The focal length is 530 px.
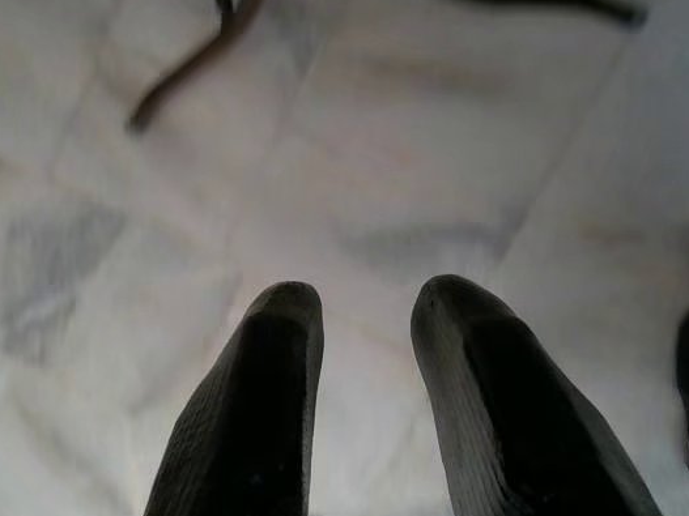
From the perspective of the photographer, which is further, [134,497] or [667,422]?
[134,497]

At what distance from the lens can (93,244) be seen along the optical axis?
752mm

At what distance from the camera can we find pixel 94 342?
735mm

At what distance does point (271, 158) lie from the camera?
2.310ft

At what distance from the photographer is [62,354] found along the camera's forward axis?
74.5cm

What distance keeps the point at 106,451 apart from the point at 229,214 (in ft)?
1.215

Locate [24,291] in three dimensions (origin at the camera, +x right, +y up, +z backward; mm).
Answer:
(-467, -50, -766)

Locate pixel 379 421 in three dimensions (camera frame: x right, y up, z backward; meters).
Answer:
(0.044, -0.204, -0.664)

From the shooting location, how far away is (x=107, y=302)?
0.735 metres

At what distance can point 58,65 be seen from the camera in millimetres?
795

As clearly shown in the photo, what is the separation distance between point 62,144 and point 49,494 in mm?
509

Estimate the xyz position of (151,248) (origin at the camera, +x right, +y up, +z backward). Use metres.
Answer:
(-0.266, 0.012, -0.730)

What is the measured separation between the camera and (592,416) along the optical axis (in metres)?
0.066

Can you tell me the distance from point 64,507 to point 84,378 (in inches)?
7.46

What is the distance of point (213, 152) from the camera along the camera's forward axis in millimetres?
729

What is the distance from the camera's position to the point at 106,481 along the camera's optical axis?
729 millimetres

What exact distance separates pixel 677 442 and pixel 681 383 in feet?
0.220

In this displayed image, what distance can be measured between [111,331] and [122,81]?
364mm

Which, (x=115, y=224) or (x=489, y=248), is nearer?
(x=489, y=248)

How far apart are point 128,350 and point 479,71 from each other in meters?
0.597
